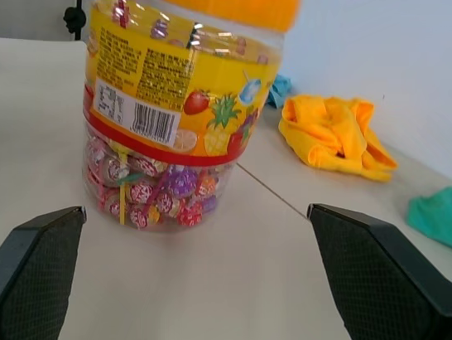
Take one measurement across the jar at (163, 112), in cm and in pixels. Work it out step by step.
True span ≈ 13.2 cm
Edges: (83, 112), (259, 114)
Span in the image = √((259 − 83)² + (114 − 112)²) = 176 px
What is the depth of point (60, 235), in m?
0.082
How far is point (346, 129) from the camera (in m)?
0.476
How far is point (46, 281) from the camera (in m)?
0.072
